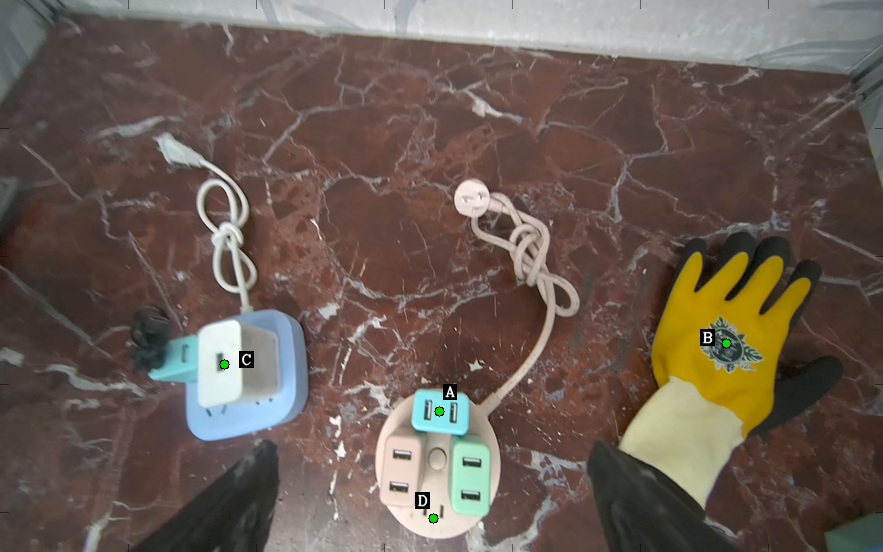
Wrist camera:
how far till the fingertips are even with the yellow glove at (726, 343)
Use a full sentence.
The yellow glove at (726, 343) lies ahead of the gripper tips, along the gripper axis, by 15.5 cm.
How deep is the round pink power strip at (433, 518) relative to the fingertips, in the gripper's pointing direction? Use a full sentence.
The gripper's remaining advance to be level with the round pink power strip at (433, 518) is 7.5 cm.
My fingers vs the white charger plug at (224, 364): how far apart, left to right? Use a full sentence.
The left/right displacement of the white charger plug at (224, 364) relative to the tool tip is 15.2 cm left.
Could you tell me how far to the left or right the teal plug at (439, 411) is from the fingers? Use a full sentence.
Relative to the jaws, the side-to-side position of the teal plug at (439, 411) is 0.5 cm right.
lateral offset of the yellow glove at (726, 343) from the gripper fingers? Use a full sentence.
For the fingers to line up with the yellow glove at (726, 343), the hand should shift 25.3 cm right.
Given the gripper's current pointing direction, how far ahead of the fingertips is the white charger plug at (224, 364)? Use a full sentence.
The gripper's remaining advance to be level with the white charger plug at (224, 364) is 11.3 cm.
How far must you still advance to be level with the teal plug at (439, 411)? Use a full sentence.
The fingertips would draw even with the teal plug at (439, 411) after a forward move of 9.5 cm.
